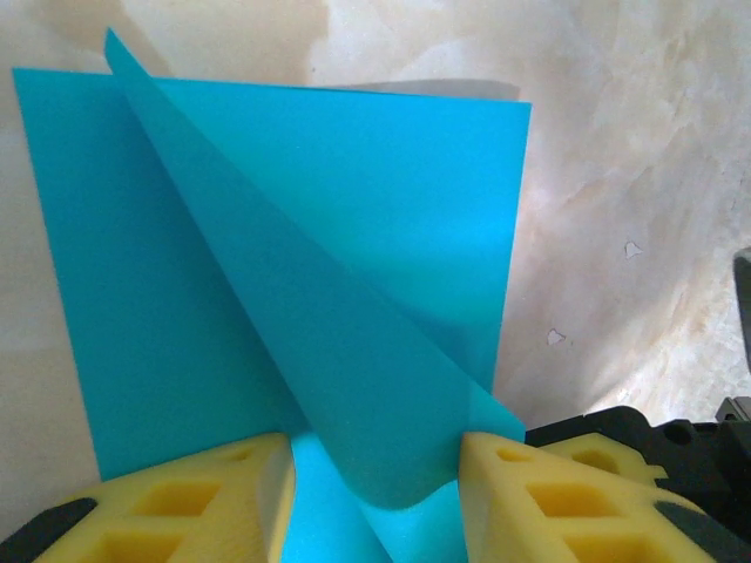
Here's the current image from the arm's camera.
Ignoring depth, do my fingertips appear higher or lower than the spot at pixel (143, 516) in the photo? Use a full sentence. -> The fingertips are higher in the photo.
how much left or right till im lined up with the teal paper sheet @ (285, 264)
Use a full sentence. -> In the left-right direction, the teal paper sheet @ (285, 264) is displaced from the claw by 13 mm to the left.
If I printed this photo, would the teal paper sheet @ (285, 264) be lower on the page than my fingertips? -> No.
